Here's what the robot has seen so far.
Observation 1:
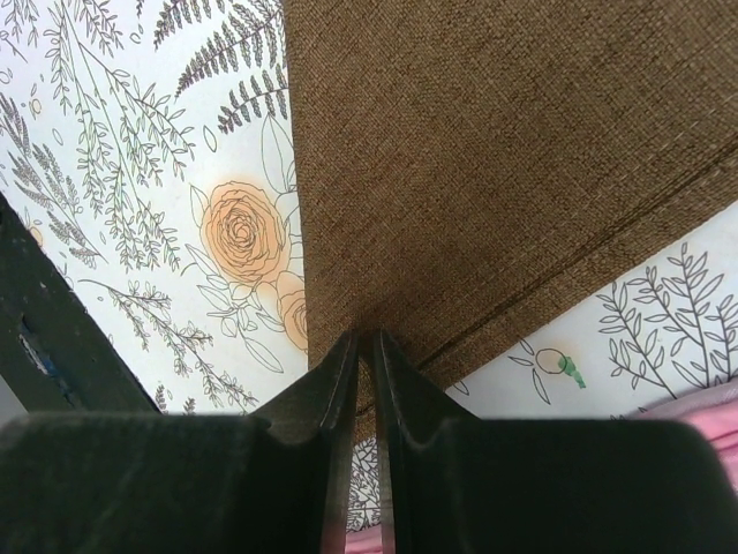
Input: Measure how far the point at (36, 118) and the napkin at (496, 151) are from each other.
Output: 8.1 inches
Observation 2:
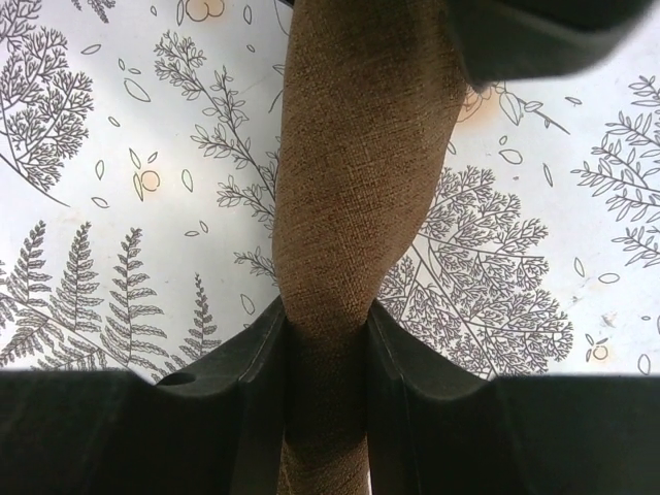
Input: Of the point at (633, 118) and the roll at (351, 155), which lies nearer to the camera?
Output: the roll at (351, 155)
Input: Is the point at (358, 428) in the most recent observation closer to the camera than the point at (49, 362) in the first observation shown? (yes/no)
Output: yes
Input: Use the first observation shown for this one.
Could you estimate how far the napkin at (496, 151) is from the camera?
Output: 4.5 inches
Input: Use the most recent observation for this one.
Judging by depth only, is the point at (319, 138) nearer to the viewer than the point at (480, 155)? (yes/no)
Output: yes
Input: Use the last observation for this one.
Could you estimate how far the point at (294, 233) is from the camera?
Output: 4.3 inches
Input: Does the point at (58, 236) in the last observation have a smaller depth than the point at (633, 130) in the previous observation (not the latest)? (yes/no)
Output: no
